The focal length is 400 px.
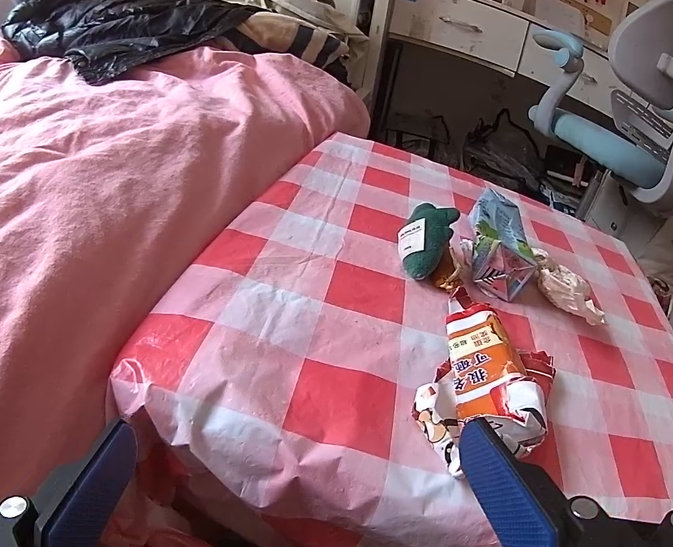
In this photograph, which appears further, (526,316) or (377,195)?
(377,195)

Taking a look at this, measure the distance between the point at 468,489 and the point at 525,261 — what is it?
19.5cm

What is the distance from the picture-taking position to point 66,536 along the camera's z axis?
5.5 cm

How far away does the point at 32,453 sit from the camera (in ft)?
0.457

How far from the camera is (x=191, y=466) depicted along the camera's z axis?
190mm

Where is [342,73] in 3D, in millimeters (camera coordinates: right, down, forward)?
(23, -485, 894)

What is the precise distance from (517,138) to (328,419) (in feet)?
5.555

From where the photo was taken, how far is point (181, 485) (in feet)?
0.712

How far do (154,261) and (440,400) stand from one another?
0.203 m

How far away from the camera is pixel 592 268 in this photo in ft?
1.398

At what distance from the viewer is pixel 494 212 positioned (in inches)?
14.78

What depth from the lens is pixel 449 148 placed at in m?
1.502

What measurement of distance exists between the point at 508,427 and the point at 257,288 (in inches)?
7.03

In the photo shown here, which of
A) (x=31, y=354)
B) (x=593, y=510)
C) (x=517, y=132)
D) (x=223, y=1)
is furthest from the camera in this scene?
(x=517, y=132)

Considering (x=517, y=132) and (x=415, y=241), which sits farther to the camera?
(x=517, y=132)

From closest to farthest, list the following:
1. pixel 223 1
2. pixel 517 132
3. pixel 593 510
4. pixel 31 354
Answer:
pixel 593 510, pixel 31 354, pixel 223 1, pixel 517 132

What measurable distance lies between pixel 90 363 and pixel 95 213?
10.7 centimetres

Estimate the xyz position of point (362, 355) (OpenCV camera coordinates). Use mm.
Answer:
(16, 49, 240)

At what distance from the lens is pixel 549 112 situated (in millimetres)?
779

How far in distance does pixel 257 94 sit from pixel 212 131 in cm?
18.7

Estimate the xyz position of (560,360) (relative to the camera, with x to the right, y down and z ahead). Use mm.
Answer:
(178, 64, 278)

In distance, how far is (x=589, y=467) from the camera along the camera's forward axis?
198 millimetres

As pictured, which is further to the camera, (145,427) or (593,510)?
(145,427)
